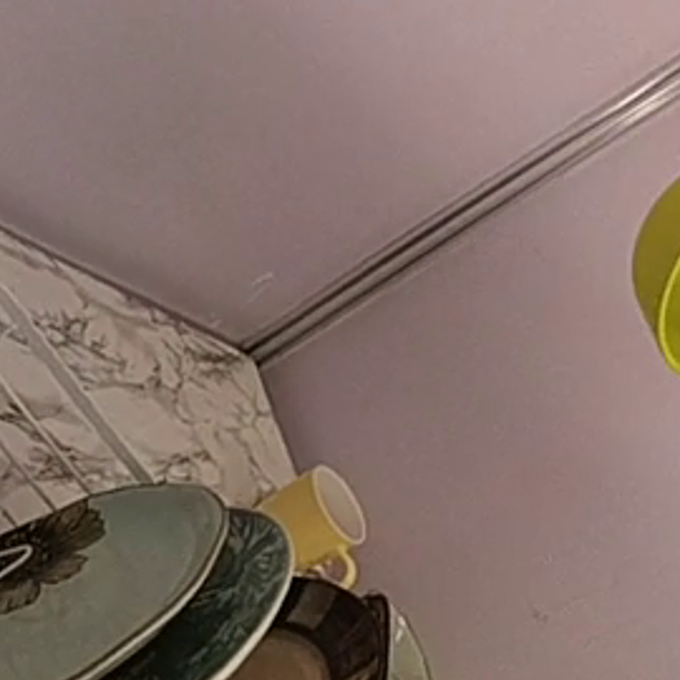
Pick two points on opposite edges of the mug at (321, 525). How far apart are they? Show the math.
Actual span ≈ 10.1 cm
Endpoints: (293, 483), (357, 576)
Span in the image = √((357 − 293)² + (576 − 483)²) = 113 px
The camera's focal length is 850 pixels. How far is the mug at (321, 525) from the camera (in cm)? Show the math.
Depth = focal length × actual span / span in the image = 850 × 10.1 / 113 = 76.0 cm
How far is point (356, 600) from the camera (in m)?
0.425
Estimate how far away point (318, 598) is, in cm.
44.7
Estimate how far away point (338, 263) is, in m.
1.017
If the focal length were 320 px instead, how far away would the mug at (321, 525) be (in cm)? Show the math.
Depth = focal length × actual span / span in the image = 320 × 10.1 / 113 = 28.6 cm
